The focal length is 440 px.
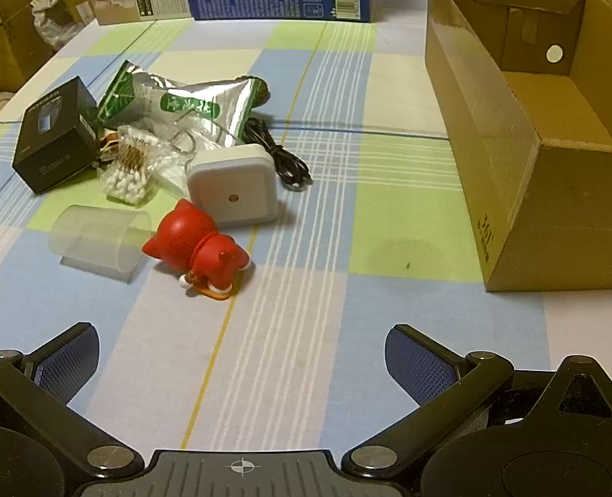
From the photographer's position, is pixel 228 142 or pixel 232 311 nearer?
pixel 232 311

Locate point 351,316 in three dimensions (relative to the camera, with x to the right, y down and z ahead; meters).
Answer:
(0.030, 0.045, 0.296)

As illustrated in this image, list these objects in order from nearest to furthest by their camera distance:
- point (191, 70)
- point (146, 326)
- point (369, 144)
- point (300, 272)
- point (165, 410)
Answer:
1. point (165, 410)
2. point (146, 326)
3. point (300, 272)
4. point (369, 144)
5. point (191, 70)

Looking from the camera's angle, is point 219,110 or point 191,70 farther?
point 191,70

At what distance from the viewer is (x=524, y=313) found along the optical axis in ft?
0.950

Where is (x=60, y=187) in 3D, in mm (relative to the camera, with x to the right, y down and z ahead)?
(-240, -58, 393)

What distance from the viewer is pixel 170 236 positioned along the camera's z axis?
301 mm

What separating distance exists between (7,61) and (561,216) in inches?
54.40

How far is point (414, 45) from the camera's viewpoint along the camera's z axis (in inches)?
21.50

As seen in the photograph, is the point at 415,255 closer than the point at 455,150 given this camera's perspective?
Yes

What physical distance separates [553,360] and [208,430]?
0.226 m

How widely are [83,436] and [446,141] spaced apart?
1.372 feet

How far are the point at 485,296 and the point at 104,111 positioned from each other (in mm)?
431

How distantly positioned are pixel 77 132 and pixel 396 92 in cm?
33.5

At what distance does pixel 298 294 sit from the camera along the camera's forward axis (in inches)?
12.18

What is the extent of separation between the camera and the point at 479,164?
310 mm

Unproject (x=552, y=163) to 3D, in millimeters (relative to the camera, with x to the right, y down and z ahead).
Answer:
(135, -43, 214)

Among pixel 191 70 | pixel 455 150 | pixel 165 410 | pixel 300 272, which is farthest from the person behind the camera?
pixel 191 70

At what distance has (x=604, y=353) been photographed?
26.2 cm

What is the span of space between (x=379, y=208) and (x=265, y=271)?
0.355 ft

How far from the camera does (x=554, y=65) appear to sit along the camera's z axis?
0.483 metres

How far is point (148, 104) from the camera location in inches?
16.48

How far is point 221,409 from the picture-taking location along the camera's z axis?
25.5 centimetres
